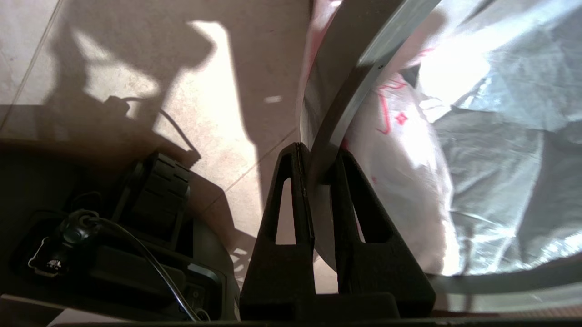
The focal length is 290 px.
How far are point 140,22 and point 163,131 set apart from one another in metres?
0.150

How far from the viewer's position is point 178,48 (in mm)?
351

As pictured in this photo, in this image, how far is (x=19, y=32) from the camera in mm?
328

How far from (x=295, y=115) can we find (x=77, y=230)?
0.955 ft

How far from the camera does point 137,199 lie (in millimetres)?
348

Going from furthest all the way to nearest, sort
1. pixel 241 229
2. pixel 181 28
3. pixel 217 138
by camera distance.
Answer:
1. pixel 241 229
2. pixel 217 138
3. pixel 181 28

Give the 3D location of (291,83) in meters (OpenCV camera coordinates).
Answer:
(-0.001, -0.109, 0.395)

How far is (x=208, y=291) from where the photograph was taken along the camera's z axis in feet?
1.119

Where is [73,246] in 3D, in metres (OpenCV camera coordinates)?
(-0.179, 0.067, 0.237)

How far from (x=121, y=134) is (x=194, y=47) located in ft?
0.581

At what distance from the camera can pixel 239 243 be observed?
629 mm

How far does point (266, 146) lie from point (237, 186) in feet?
0.334

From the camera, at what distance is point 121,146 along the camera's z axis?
1.433 feet

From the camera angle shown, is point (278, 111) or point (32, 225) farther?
point (278, 111)

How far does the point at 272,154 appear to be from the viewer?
0.470 meters

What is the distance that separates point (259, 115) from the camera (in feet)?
1.384

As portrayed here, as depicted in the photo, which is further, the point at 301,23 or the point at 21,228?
the point at 301,23

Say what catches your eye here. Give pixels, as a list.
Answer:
- full trash bag [477,150]
